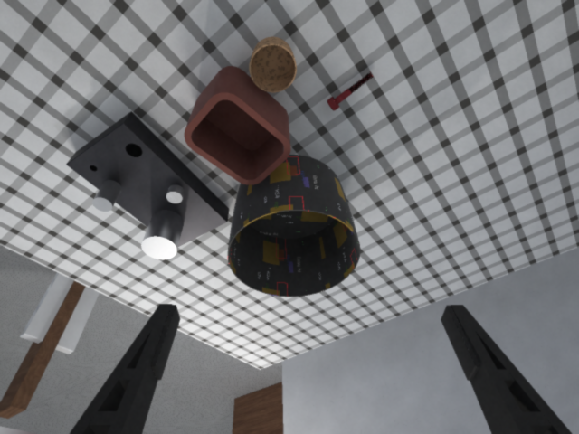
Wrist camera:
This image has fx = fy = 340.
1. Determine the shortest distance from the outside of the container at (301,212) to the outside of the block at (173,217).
0.4in
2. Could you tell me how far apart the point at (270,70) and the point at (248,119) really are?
1.9in
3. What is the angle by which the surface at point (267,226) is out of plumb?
90 degrees
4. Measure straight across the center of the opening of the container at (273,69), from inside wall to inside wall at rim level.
1.4in
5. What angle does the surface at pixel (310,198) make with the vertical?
1 degree
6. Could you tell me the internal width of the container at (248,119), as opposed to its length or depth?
1.9in
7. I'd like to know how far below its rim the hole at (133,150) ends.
0.7in
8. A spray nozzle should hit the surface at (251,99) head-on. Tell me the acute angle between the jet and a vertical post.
90 degrees
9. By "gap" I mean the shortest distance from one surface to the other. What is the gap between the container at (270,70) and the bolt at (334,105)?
1.6in
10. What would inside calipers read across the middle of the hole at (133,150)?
0.6in
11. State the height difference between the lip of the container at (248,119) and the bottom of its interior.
1.9in
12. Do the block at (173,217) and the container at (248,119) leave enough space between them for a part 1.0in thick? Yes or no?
yes
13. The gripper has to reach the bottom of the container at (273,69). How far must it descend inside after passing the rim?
0.8in
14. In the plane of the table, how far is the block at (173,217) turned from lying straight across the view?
58 degrees
